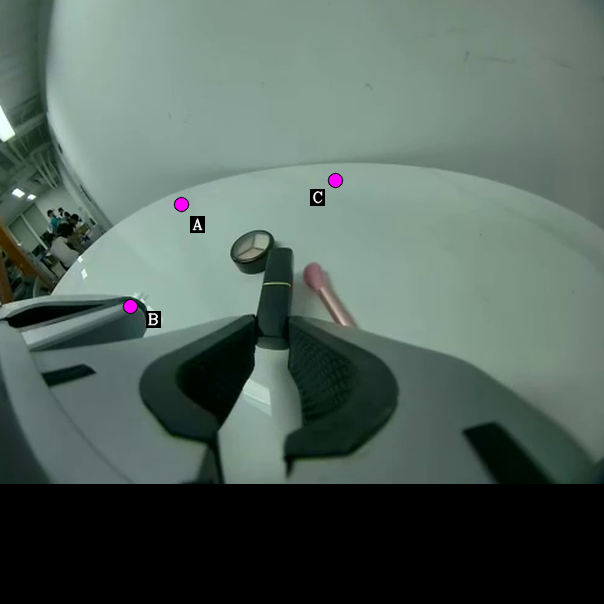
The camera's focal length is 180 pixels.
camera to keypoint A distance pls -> around 381 mm
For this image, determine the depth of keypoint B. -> around 78 mm
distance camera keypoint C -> around 282 mm
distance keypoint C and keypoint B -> around 288 mm
